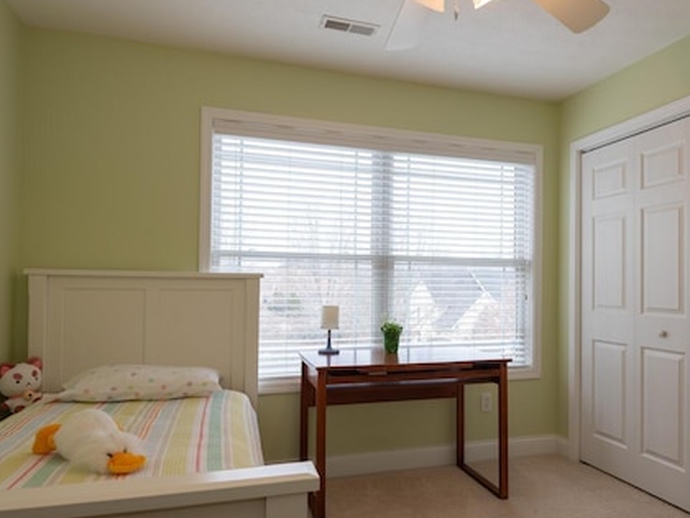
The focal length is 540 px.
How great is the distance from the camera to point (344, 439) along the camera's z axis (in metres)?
3.20

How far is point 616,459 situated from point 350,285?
1883mm

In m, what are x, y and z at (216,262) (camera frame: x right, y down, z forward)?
(-0.71, 0.02, 3.11)

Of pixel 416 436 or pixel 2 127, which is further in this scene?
pixel 416 436

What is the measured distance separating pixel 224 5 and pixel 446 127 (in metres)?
1.52

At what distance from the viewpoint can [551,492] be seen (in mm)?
2853

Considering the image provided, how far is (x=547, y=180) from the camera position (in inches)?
141

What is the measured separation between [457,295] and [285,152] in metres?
1.41

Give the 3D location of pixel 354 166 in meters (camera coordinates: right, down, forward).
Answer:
(0.06, -0.56, 3.31)

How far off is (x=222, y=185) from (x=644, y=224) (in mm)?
2383

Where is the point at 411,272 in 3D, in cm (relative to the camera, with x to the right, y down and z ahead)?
(43, 8, 339)

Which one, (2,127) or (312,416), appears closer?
(2,127)

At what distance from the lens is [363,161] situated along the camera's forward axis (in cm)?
333

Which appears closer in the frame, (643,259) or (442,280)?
(643,259)

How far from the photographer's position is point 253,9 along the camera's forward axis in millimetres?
2557

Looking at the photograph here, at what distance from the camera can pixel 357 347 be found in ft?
10.7

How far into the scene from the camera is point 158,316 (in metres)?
2.87

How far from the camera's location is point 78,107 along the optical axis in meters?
2.91

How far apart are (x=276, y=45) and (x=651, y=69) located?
6.66 ft

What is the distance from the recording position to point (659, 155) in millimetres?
2775

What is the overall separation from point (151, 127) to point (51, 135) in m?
0.47
